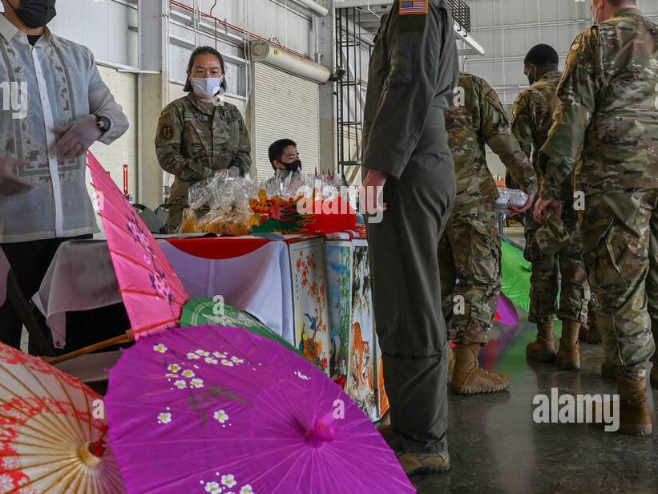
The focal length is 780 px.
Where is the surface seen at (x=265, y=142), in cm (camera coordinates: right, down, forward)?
(-121, -201, 1496)

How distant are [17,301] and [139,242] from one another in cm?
71

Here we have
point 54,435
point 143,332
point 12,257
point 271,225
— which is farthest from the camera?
point 271,225

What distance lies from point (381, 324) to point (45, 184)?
3.92 feet

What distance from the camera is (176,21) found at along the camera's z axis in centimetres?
1226

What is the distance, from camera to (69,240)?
8.26 feet

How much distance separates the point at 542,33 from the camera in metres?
24.1

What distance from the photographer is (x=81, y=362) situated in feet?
7.55

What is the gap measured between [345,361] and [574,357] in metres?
1.87

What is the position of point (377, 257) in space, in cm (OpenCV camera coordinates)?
(16, 4, 263)

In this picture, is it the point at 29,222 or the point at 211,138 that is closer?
the point at 29,222

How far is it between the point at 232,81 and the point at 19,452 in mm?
13362

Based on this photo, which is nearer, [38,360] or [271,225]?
[38,360]

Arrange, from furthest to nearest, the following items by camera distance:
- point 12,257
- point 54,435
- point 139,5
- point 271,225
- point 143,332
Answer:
point 139,5, point 271,225, point 12,257, point 143,332, point 54,435

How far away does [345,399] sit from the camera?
5.61ft

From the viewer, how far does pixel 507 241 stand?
713cm

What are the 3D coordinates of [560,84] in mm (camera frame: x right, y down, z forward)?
(995, -697, 3323)

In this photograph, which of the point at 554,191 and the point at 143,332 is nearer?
the point at 143,332

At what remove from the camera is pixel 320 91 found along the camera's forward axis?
57.8 ft

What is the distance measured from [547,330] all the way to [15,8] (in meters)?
3.46

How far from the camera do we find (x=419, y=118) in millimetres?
2521

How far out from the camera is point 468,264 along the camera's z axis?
388 centimetres

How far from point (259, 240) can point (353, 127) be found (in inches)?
653
